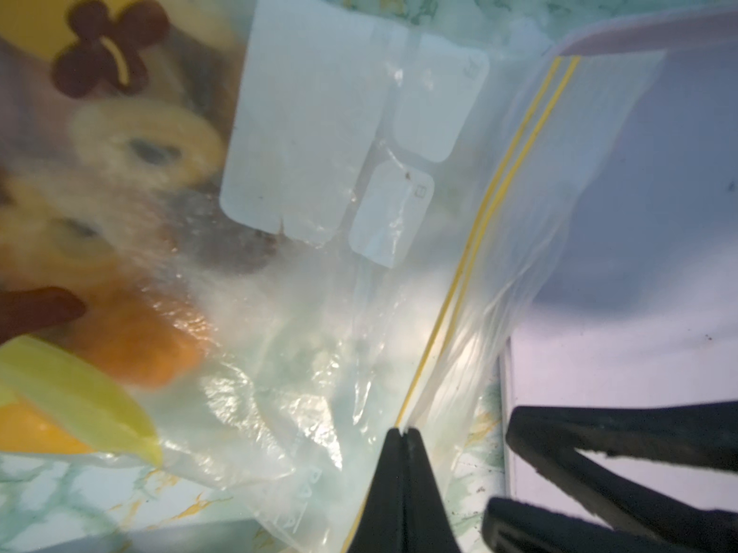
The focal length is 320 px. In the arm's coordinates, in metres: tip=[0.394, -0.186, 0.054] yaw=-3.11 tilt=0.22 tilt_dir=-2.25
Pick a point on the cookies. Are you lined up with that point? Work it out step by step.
Cookies: at (143, 142)
Where the gripper would land: (381, 361)
Offset right in the image ≈ -0.071 m
Offset up in the image ≈ 0.081 m
Image right, in the arm's axes = (cos(yaw), sin(yaw)) = (cos(-3.11), sin(-3.11)) = (-1.000, -0.032)
Image up, in the arm's axes = (-sin(yaw), cos(yaw)) = (0.032, -1.000)
Move = offset right · image right + offset up · image up = -0.071 · (-1.000, -0.032) + 0.081 · (0.032, -1.000) = (0.074, -0.079) m
Goal = tip + move = (0.394, -0.186) + (0.074, -0.079) = (0.468, -0.265) m
Distance to move = √(0.074² + (-0.079)²) = 0.108 m
Lined up (within 0.02 m)? 0.108 ≥ 0.02, so no
